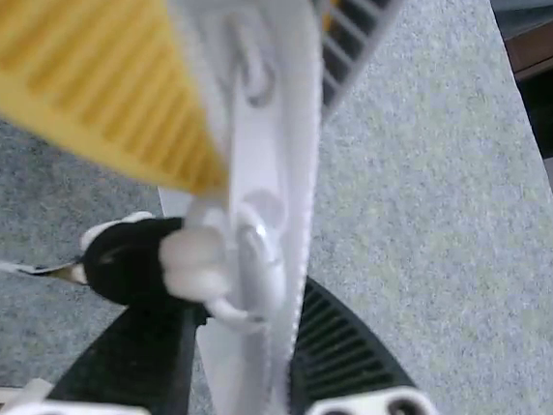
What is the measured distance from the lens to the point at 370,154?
0.361 meters

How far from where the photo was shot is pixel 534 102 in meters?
1.378

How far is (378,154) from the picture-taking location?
366 millimetres

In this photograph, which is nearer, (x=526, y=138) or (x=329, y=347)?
(x=329, y=347)

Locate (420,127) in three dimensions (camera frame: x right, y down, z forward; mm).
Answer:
(129, -72, 397)

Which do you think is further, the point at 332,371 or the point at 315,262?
the point at 315,262

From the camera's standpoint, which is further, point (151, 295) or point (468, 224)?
point (468, 224)

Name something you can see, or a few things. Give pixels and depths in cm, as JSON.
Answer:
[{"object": "white toothed strip", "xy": [257, 178], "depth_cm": 7.8}]

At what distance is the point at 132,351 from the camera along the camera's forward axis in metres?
0.091

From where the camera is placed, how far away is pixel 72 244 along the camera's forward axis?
0.238 metres

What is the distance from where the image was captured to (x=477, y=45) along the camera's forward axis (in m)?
0.461

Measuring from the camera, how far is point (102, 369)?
85 mm

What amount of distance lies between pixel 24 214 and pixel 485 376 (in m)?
0.387

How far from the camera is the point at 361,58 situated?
0.074 m

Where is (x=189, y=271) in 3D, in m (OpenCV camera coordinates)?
(-0.017, 0.013, 0.087)

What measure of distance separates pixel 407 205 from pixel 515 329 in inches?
6.91

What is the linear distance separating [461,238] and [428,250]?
0.151ft

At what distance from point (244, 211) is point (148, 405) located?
3.8 centimetres
